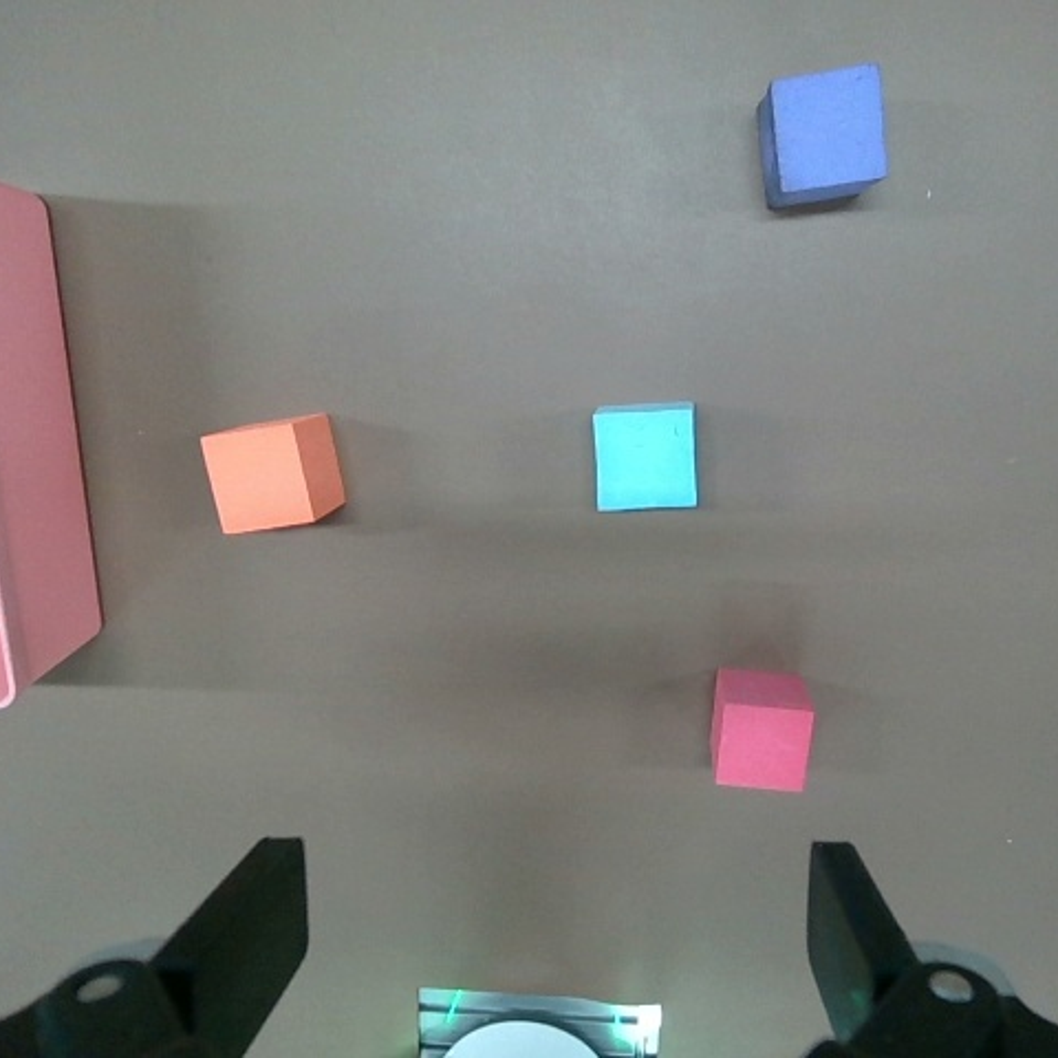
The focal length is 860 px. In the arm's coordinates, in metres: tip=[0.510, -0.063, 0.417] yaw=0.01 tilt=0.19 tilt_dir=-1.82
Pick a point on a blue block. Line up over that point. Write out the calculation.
Blue block: at (821, 120)
Spot straight below the gripper: (628, 478)
Offset right in the image ≈ 0.107 m
Offset up in the image ≈ 0.197 m
Image right, in the arm's axes = (cos(yaw), sin(yaw)) = (cos(0.01), sin(0.01)) = (1.000, 0.010)
Image up, in the arm's axes = (-sin(yaw), cos(yaw)) = (-0.010, 1.000)
Move = offset right × image right + offset up × image up = 0.107 × (1.000, 0.010) + 0.197 × (-0.010, 1.000) = (0.105, 0.198) m
New position = tip + move = (0.510, -0.063) + (0.105, 0.198) = (0.615, 0.135) m
Distance to move = √(0.105² + 0.198²) = 0.224 m
Lined up before the move (within 0.02 m)? 0.224 ≥ 0.02, so no
